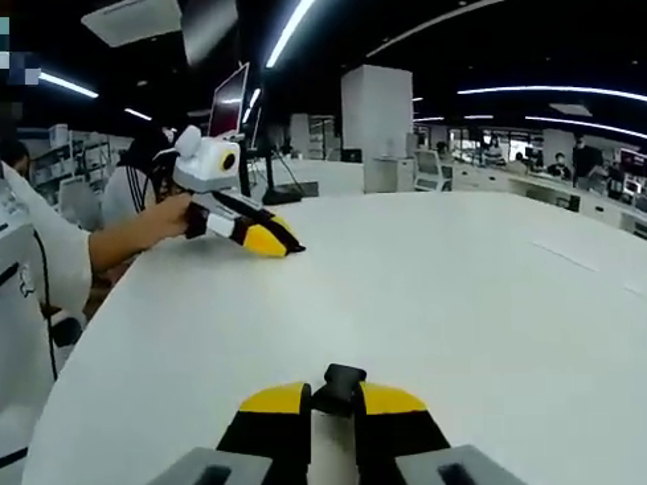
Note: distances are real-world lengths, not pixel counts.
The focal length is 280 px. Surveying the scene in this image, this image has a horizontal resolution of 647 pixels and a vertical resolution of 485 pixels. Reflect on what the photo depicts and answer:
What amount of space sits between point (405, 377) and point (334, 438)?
0.057m

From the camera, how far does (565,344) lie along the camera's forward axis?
0.140 m

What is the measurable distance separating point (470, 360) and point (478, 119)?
6453 mm

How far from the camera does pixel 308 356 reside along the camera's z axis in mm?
166

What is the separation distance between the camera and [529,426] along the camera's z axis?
90 millimetres

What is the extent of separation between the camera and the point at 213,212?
1.054 feet

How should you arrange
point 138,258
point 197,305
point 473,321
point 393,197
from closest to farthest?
point 473,321 < point 197,305 < point 138,258 < point 393,197

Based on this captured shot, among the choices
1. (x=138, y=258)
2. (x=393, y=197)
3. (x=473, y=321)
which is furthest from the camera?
(x=393, y=197)

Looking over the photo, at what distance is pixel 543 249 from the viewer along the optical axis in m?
0.332

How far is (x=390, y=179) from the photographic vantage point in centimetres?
460.5

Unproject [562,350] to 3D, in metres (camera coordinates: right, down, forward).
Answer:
(0.174, 0.075, 0.135)

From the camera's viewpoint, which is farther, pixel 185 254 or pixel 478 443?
pixel 185 254

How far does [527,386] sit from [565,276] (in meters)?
0.219

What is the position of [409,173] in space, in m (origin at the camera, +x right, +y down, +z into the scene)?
(1.267, -1.043, 3.941)

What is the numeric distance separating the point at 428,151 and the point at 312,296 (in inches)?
140.01

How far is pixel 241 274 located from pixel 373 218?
0.288 meters

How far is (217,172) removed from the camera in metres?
0.335

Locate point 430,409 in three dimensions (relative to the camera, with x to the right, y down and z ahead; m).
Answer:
(0.055, 0.086, 0.118)

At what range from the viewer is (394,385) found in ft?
0.453

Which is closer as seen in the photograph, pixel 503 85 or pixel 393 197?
pixel 393 197

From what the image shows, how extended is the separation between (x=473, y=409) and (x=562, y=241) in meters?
0.448

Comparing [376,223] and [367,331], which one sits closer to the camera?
[367,331]

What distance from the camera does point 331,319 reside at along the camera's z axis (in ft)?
0.677
